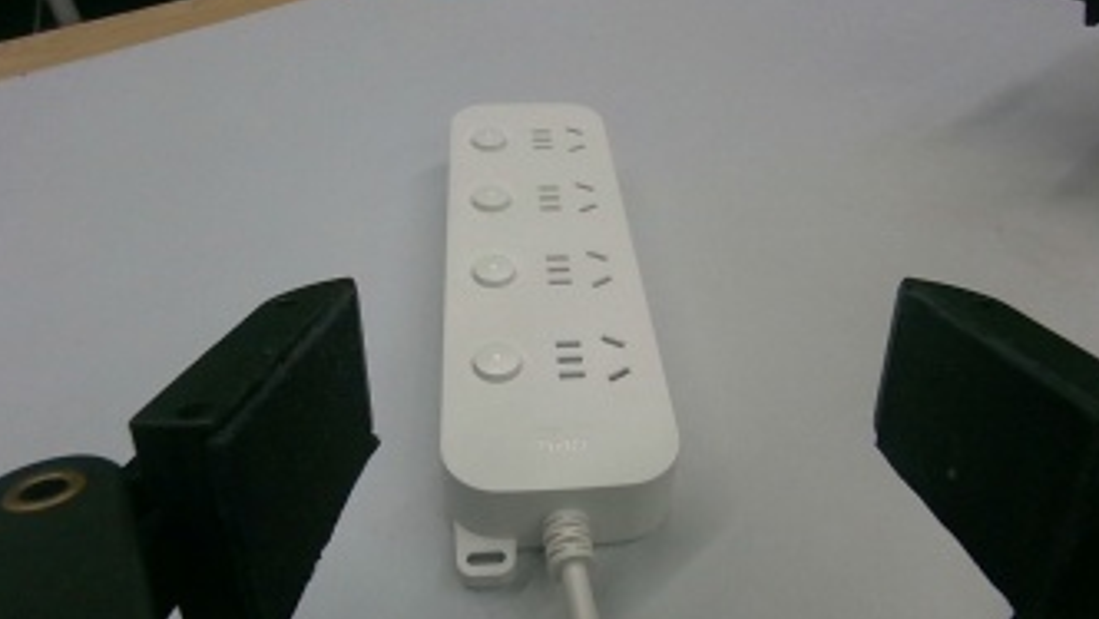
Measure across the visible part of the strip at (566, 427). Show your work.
Physical span: about 6.7 cm
Edges: (441, 427), (676, 427)
Apparent span = 676 - 441 = 235 px
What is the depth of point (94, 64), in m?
0.405
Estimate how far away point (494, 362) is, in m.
0.217
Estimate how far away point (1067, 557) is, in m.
0.077
